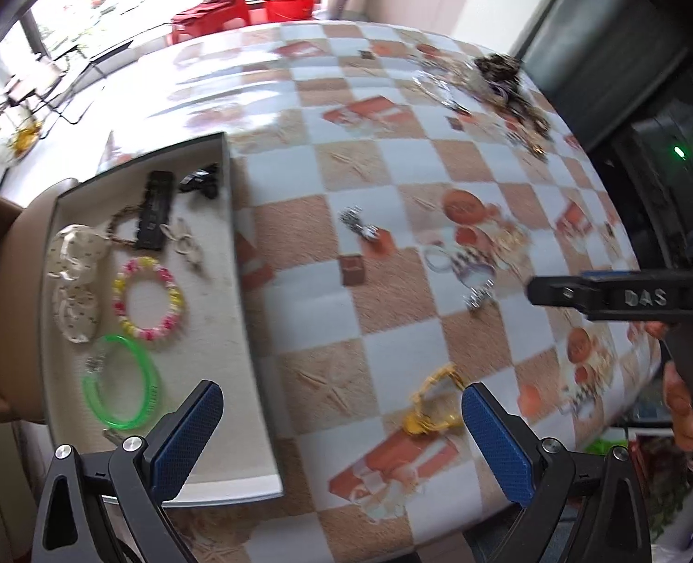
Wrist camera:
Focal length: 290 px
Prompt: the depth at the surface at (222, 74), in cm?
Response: 29 centimetres

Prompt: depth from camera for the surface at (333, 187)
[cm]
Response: 25 centimetres

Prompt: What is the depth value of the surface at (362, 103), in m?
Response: 0.29 metres

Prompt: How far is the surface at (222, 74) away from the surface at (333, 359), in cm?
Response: 38 centimetres

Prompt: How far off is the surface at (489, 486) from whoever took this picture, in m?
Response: 0.18 metres

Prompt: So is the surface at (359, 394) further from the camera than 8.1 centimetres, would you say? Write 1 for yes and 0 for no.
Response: 1

